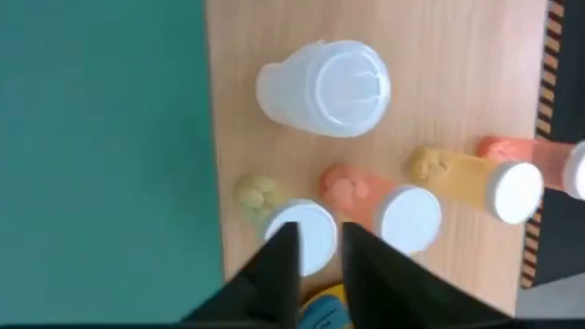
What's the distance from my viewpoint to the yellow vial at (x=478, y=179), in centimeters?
Somewhere near 16.6 cm.
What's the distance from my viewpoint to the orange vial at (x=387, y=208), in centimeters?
Somewhere near 13.9 cm.
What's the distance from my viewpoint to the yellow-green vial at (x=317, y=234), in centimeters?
Somewhere near 13.1 cm.
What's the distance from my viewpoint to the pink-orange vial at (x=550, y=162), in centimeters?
Somewhere near 18.2 cm.
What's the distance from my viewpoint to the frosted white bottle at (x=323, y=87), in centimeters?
Somewhere near 12.4 cm.
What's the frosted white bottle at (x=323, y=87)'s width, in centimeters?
It measures about 3.0 cm.
